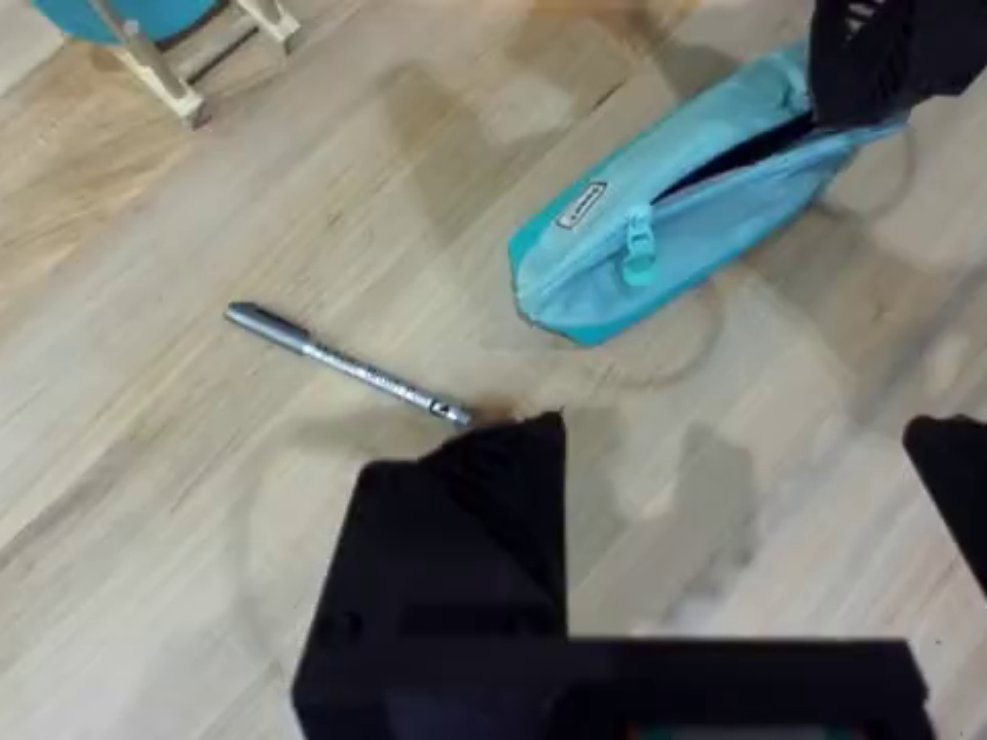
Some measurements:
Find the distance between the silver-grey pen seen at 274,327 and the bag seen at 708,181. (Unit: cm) About 23.5 cm
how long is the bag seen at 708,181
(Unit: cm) About 18.0 cm
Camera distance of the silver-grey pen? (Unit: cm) About 39.6 cm
